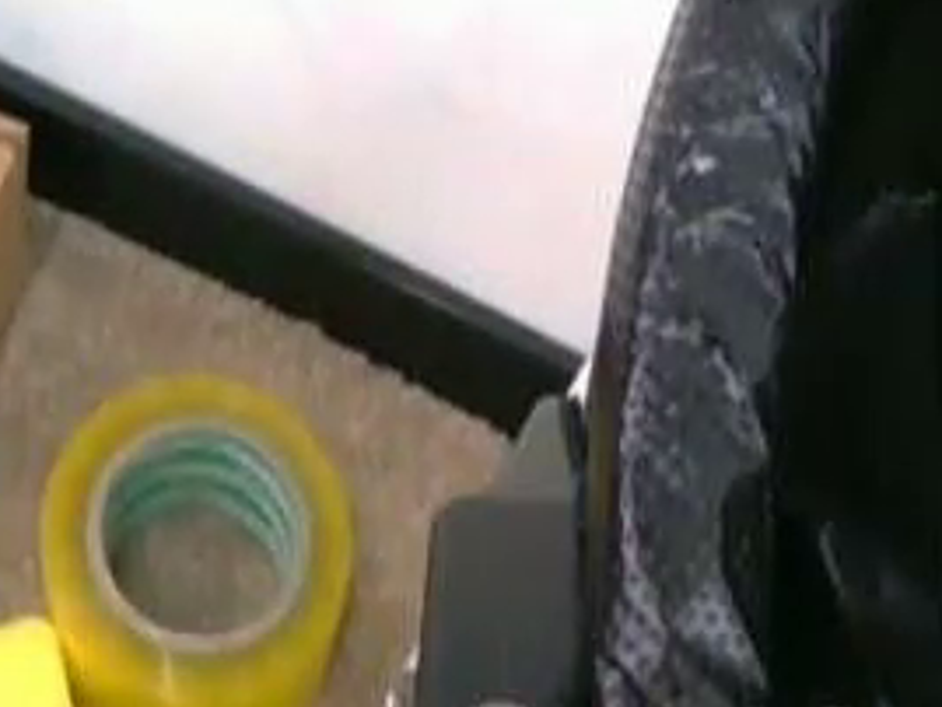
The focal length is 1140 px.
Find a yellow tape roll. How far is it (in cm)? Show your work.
Location: (176, 701)
Endpoints: (43, 577), (348, 577)
Size in the image = 348 − 43 = 305 px
Real size ≈ 11.7 cm
Depth = focal length × real size / size in the image = 1140 × 11.7 / 305 = 43.7 cm
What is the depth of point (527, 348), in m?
0.533
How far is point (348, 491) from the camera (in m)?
0.524
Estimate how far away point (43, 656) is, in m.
0.421
